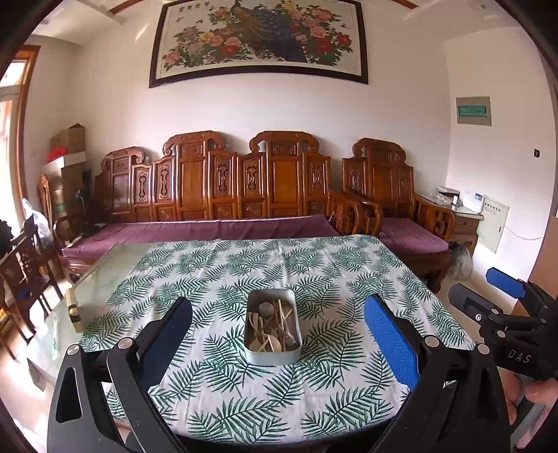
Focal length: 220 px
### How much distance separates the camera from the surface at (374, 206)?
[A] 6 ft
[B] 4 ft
B

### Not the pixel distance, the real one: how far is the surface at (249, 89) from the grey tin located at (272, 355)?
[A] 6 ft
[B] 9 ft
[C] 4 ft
A

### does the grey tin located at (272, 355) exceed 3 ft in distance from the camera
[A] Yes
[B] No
B

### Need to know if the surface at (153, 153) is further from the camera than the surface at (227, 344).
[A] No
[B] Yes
B

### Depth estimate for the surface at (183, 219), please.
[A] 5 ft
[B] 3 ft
A

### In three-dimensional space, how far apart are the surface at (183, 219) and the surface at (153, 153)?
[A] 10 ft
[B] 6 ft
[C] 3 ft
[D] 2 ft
D

